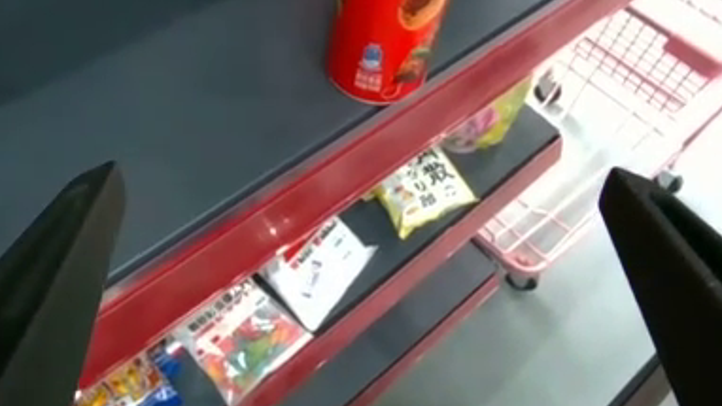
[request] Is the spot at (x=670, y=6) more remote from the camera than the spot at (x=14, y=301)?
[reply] yes
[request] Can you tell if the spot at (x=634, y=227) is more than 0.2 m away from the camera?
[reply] no
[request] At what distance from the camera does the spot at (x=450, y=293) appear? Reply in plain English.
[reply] In this image, the depth of the spot at (x=450, y=293) is roughly 1.270 m.
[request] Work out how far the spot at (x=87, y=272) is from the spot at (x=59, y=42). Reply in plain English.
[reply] The actual distance between the spot at (x=87, y=272) and the spot at (x=59, y=42) is close to 0.344 m.
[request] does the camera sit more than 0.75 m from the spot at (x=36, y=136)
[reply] no
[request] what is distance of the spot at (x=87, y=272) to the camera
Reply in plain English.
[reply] The camera sees the spot at (x=87, y=272) at a depth of 0.102 m.
